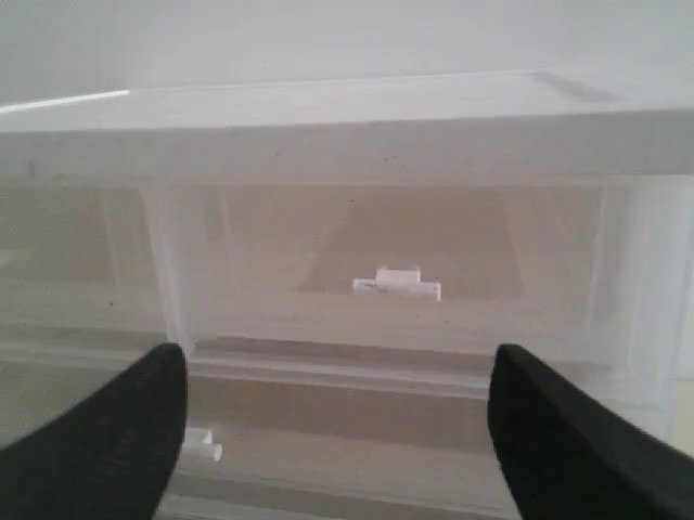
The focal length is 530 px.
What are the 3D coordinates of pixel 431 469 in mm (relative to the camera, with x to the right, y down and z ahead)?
(37, 99, 230)

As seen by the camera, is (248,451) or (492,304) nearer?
(492,304)

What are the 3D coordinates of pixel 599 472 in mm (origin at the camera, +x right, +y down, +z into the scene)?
(35, 33, 75)

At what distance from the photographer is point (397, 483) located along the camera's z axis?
0.23 meters

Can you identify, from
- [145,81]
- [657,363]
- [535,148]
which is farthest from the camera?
[145,81]

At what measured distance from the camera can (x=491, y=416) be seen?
0.12 metres

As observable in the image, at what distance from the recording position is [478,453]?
224mm

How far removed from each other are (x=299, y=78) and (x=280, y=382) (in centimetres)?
26.9

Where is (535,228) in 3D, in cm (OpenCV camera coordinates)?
(6.4, -0.3, 18.0)

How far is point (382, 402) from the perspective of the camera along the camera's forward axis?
0.22 meters

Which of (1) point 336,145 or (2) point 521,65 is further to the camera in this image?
(2) point 521,65

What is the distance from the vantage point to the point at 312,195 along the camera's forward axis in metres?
0.20

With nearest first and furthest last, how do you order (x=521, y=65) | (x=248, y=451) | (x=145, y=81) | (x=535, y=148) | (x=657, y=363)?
(x=535, y=148) → (x=657, y=363) → (x=248, y=451) → (x=521, y=65) → (x=145, y=81)

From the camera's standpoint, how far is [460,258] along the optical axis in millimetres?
191

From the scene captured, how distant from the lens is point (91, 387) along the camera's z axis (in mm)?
242

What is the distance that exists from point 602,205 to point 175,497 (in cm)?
22.3

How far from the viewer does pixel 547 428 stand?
0.302ft

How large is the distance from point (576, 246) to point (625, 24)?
9.85 inches

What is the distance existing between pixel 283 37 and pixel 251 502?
31.9 cm

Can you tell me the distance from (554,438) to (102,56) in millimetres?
473

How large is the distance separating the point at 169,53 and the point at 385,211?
325 millimetres

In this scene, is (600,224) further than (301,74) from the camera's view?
No

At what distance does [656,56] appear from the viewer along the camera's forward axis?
0.36 metres
